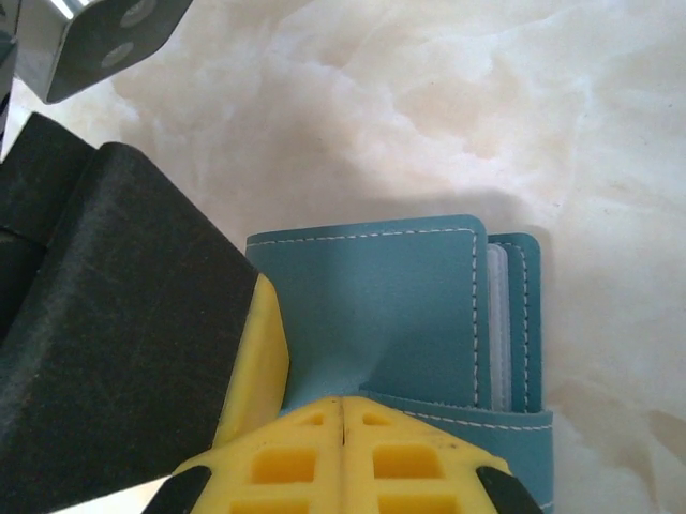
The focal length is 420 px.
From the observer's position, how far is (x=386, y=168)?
128 mm

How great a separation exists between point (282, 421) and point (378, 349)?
2.9cm

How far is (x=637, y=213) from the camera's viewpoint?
0.102 meters

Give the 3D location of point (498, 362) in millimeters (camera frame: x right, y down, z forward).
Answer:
(36, 23, 97)

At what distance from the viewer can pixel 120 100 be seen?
17.5 cm

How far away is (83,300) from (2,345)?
11 millimetres

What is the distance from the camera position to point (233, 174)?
5.82 inches

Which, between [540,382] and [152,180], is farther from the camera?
[540,382]

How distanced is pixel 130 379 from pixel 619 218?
4.41 inches

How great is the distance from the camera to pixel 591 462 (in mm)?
98

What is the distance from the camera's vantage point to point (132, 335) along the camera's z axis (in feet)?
0.216

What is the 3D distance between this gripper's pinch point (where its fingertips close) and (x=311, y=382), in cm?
1.5

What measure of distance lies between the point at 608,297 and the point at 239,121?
12.7 centimetres

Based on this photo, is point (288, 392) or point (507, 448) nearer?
point (507, 448)

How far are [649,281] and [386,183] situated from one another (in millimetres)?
72

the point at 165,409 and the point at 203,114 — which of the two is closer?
the point at 165,409

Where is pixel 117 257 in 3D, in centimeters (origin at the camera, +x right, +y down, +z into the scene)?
(-3.5, -0.1, 6.6)

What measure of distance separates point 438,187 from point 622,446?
78mm

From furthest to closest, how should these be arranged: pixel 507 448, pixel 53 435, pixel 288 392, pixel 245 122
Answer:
pixel 245 122, pixel 288 392, pixel 507 448, pixel 53 435

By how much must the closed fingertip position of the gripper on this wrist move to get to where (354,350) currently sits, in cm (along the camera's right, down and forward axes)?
(0.2, -1.4, 0.8)

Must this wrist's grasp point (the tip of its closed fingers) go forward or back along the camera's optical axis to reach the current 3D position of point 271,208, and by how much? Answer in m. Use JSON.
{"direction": "forward", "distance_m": 0.047}

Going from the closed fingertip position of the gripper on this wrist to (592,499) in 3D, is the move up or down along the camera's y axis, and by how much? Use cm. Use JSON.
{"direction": "down", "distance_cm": 2.0}

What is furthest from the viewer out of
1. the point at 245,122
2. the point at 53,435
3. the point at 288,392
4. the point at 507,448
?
the point at 245,122

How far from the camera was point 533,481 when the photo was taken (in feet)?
0.287

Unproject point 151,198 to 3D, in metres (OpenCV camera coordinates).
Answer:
(-0.032, -0.011, 0.071)

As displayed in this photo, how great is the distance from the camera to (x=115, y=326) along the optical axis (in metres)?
0.064

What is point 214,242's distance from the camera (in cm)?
7.9
